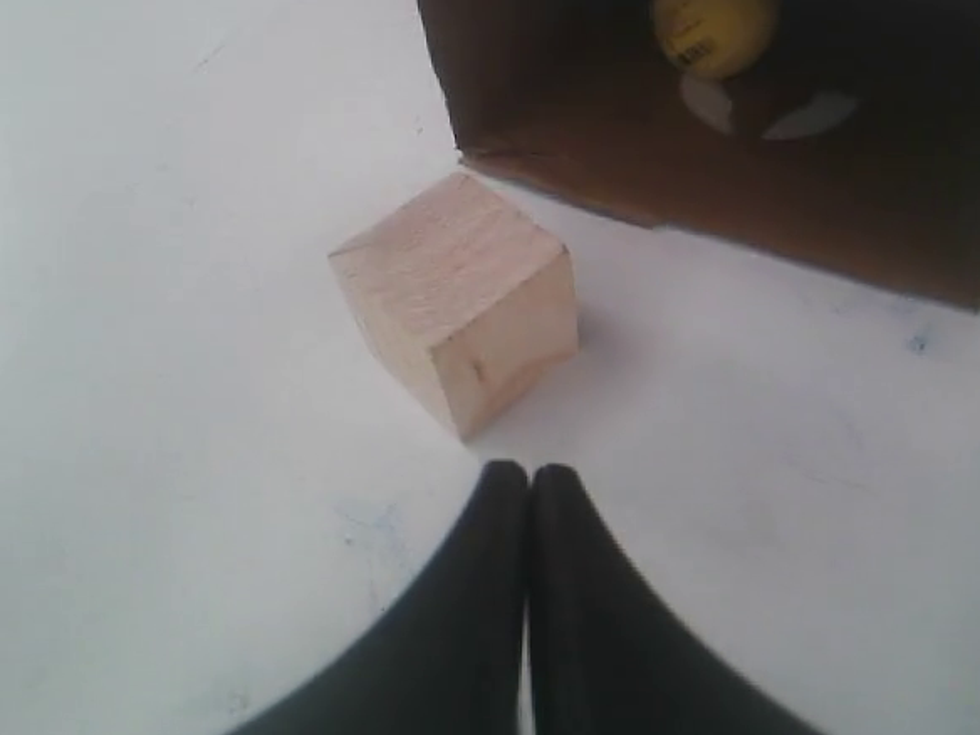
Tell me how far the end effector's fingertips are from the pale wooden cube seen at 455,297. around 15.8 cm
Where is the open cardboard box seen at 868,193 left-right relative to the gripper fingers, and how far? right: 14.9 cm
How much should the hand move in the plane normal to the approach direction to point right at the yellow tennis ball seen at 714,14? right: 9.2 cm, then up: 6.4 cm
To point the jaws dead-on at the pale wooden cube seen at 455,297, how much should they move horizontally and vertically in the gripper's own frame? left: 2.2 cm, then down: 2.0 cm
